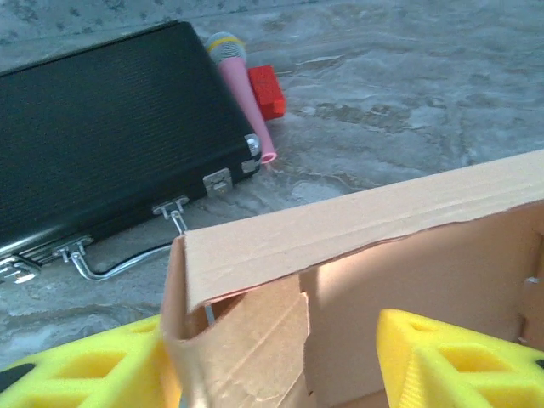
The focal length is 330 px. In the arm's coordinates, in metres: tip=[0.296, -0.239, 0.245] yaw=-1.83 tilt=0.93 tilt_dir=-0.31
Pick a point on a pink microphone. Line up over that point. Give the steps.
Pink microphone: at (242, 85)
Where the gripper would land: (265, 363)
Error right in the picture ≈ -0.033 m
Error up in the picture ≈ 0.291 m
Picture right, in the arm's axes = (cos(yaw), sin(yaw)) = (cos(-1.83), sin(-1.83)) = (-0.256, -0.967)
Picture up, in the arm's axes = (-sin(yaw), cos(yaw)) = (0.967, -0.256)
Move = error right * picture right + error up * picture up = -0.033 * (-0.256, -0.967) + 0.291 * (0.967, -0.256) = (0.290, -0.043) m
Goal = tip + move = (0.296, -0.239) + (0.290, -0.043) = (0.586, -0.282) m
Distance to move = sqrt(0.290^2 + (-0.043)^2) = 0.293 m
Lined up before the move (within 0.02 m)? 0.293 >= 0.02, so no
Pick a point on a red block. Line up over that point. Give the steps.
Red block: at (265, 89)
Where the gripper would land: (265, 363)
Error right in the picture ≈ -0.006 m
Error up in the picture ≈ 0.289 m
Picture right, in the arm's axes = (cos(yaw), sin(yaw)) = (cos(-1.83), sin(-1.83)) = (-0.256, -0.967)
Picture up, in the arm's axes = (-sin(yaw), cos(yaw)) = (0.967, -0.256)
Move = error right * picture right + error up * picture up = -0.006 * (-0.256, -0.967) + 0.289 * (0.967, -0.256) = (0.281, -0.068) m
Goal = tip + move = (0.296, -0.239) + (0.281, -0.068) = (0.577, -0.307) m
Distance to move = sqrt(0.281^2 + (-0.068)^2) = 0.289 m
Lined up before the move (within 0.02 m)? 0.289 >= 0.02, so no
